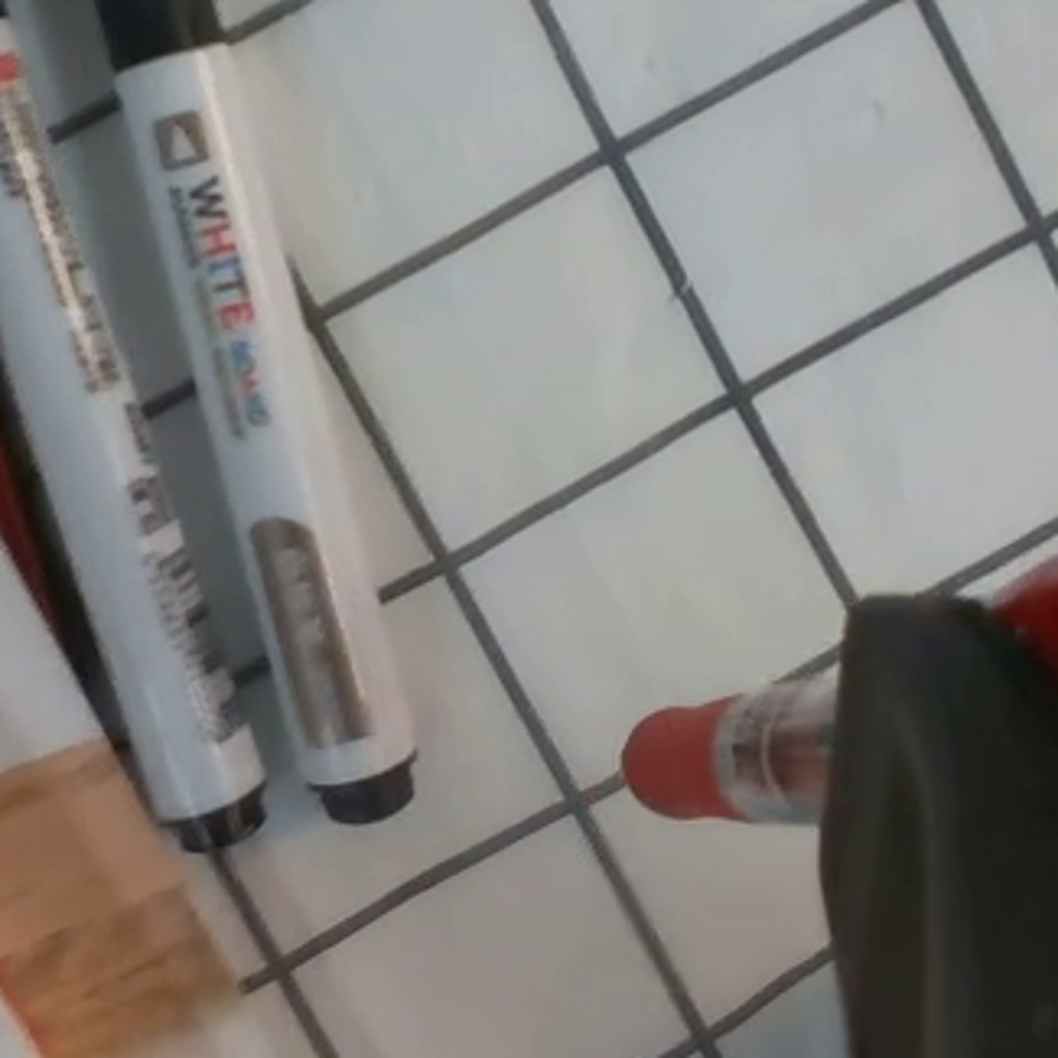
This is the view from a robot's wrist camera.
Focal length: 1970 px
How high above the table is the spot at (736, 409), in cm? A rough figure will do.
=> 0 centimeters
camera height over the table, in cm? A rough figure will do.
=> 27 centimeters
